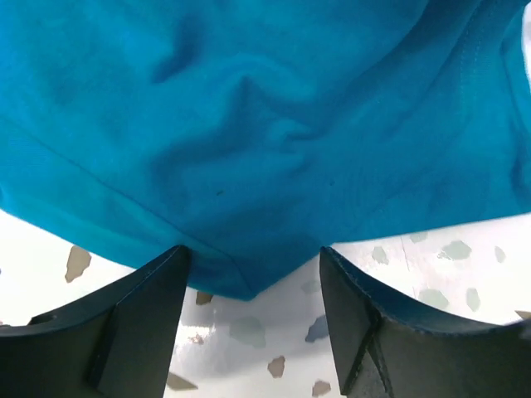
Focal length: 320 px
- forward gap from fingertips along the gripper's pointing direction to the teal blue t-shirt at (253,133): 43 millimetres
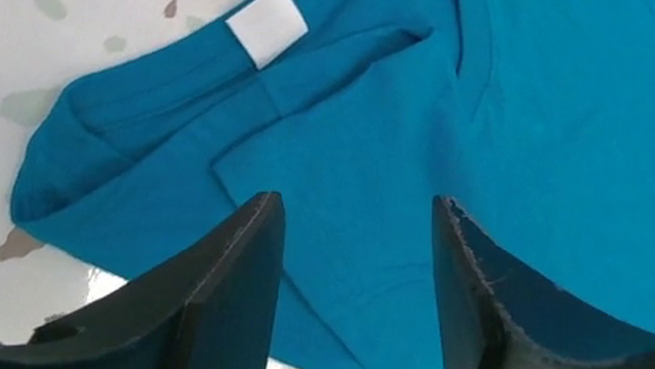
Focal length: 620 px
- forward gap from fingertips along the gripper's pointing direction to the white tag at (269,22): 102 millimetres
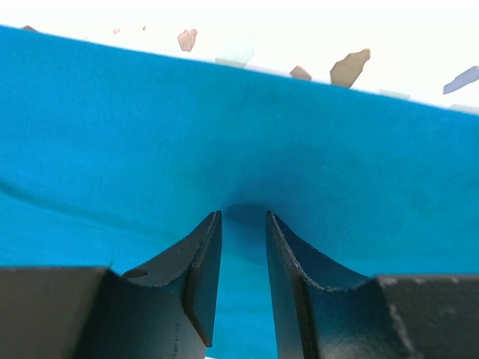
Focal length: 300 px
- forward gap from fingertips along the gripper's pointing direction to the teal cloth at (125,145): 32 millimetres
